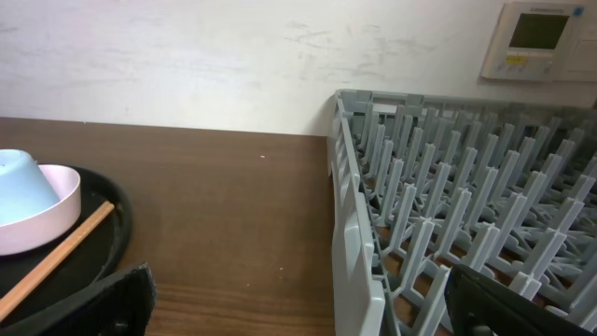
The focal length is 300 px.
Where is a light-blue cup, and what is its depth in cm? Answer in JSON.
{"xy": [28, 194], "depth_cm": 30.0}
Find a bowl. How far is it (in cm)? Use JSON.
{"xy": [25, 233], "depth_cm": 29.4}
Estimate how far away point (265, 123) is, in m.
0.62
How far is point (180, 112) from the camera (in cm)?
60.8
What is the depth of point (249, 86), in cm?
58.0
